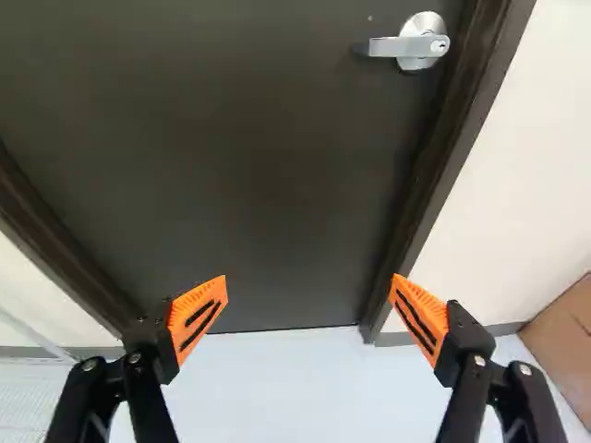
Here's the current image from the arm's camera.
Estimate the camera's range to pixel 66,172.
About 46.1 cm
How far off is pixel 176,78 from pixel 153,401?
About 46.4 cm
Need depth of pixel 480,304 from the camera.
About 82.6 cm
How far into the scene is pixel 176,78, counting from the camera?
About 37.2 cm
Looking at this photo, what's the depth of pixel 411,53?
About 31.8 cm
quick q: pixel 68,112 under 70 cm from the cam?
Yes
